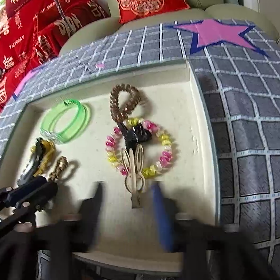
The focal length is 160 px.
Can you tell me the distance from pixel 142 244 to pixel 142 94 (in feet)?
0.573

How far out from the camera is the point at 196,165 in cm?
14.3

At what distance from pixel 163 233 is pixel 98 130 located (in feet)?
0.493

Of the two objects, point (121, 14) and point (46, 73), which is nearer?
point (46, 73)

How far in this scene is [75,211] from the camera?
0.490 feet

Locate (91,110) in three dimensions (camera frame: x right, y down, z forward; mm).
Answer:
(-68, -41, 220)

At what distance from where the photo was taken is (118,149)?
17.2 cm

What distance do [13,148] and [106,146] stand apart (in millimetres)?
186

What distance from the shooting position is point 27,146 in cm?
23.2

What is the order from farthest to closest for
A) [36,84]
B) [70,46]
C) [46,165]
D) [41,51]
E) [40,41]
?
1. [41,51]
2. [40,41]
3. [70,46]
4. [36,84]
5. [46,165]

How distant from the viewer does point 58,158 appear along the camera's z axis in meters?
0.191

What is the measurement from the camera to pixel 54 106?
0.835 feet

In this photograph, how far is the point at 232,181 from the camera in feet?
0.415

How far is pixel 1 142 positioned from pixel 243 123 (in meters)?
0.460

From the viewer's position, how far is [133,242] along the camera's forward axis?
0.397 feet

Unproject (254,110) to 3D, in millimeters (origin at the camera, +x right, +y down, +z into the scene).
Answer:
(135, -36, 153)

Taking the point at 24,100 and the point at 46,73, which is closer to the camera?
the point at 24,100
